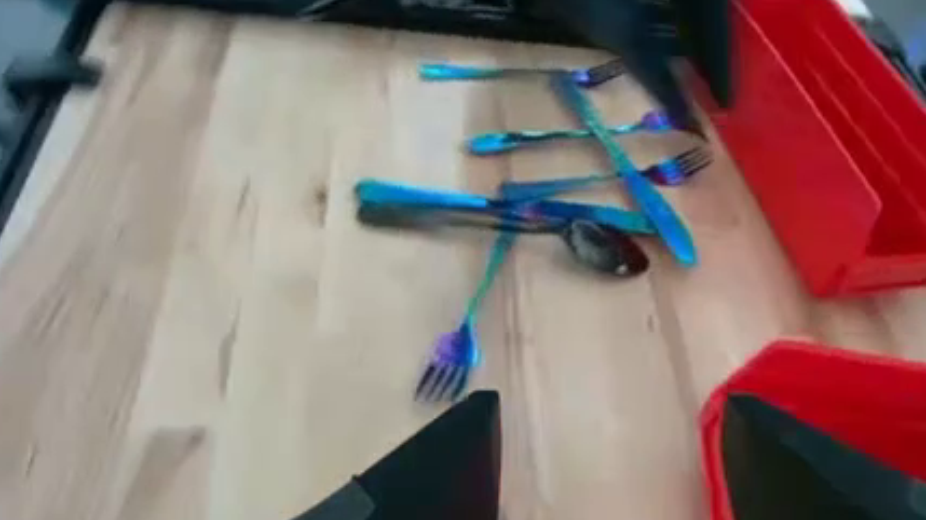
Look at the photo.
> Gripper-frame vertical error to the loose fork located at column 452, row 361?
Shift 4.9 inches down.
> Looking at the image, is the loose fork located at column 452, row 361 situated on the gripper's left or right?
Confirmed: left.
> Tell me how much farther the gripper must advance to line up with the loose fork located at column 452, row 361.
Approximately 11.3 inches.
